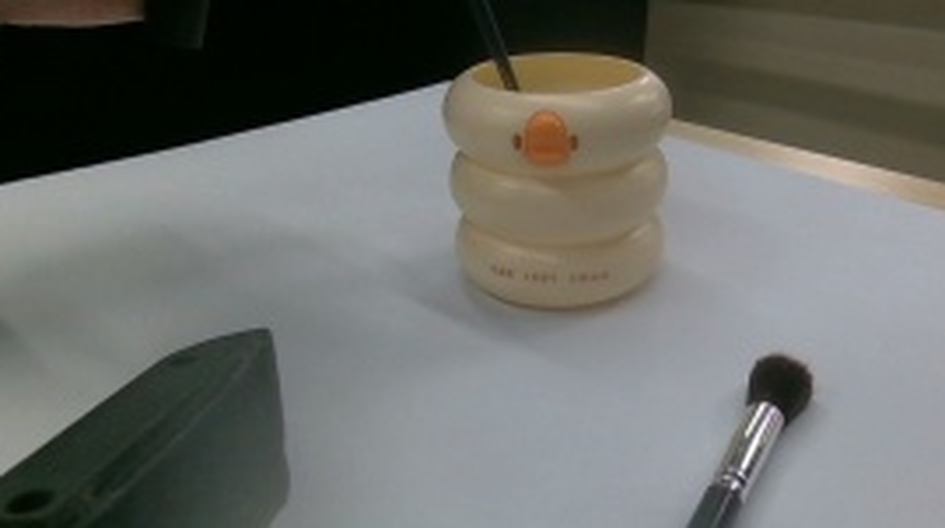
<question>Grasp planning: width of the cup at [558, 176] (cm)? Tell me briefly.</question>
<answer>Somewhere near 9.7 centimetres.</answer>
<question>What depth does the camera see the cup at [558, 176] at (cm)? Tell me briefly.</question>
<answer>About 31.7 centimetres.</answer>
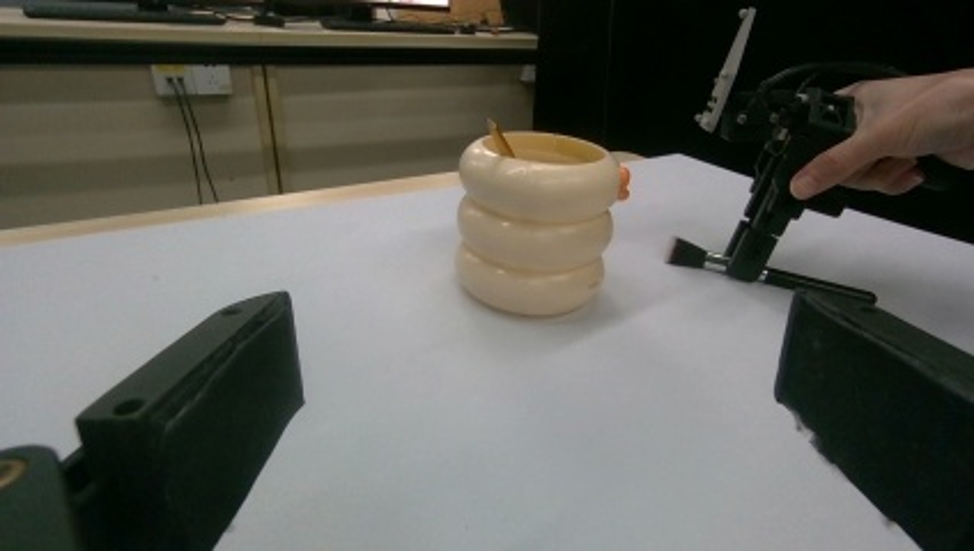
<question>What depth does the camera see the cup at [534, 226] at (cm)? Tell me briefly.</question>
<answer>About 29.0 centimetres.</answer>
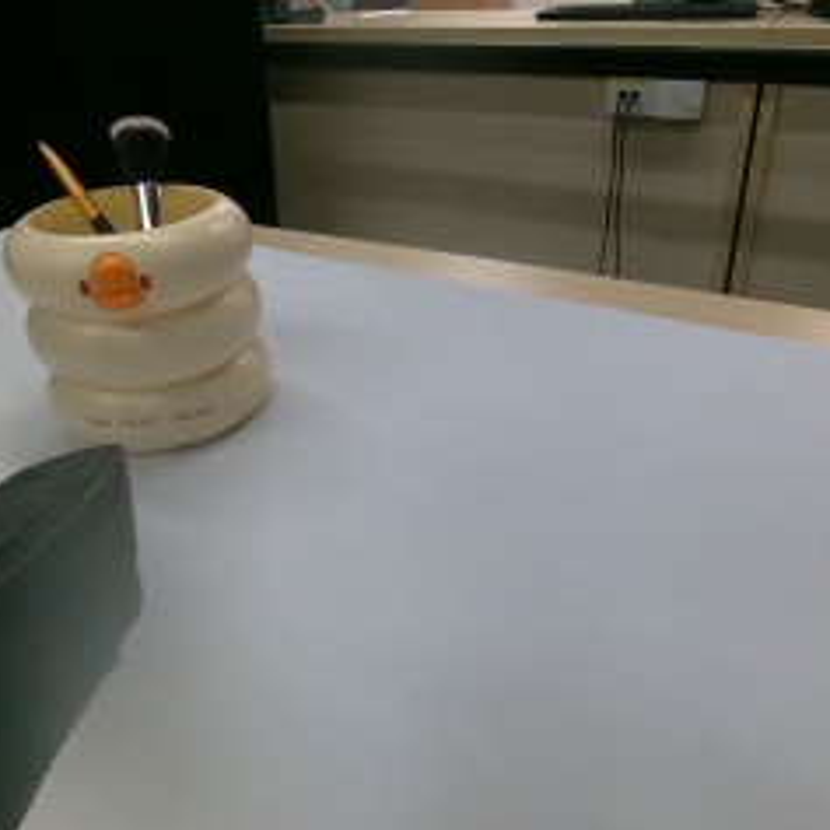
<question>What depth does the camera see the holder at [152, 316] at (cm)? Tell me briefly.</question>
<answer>About 30.7 centimetres.</answer>
